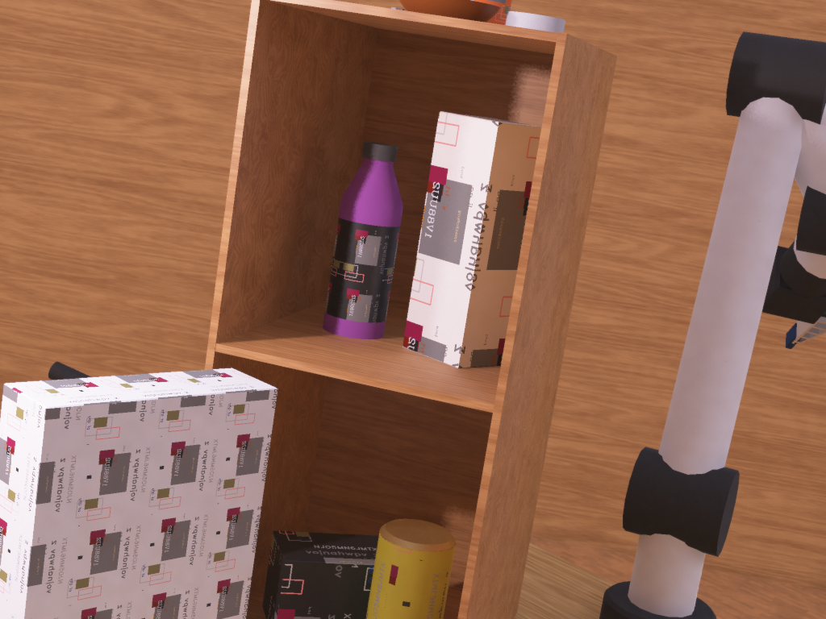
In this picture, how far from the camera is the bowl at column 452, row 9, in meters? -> 1.04
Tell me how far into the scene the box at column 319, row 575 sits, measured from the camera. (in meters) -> 1.12
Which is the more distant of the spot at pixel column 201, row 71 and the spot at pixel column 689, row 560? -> spot at pixel column 201, row 71
